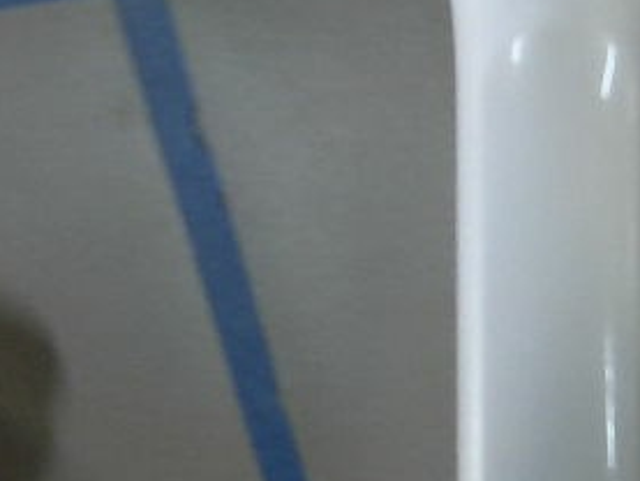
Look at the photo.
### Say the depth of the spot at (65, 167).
It's about 21.7 cm away.

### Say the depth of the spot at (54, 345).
It's about 23.6 cm away.

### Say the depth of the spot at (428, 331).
It's about 21.0 cm away.

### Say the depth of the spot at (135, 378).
It's about 23.4 cm away.

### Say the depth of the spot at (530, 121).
It's about 11.8 cm away.

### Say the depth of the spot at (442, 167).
It's about 19.5 cm away.

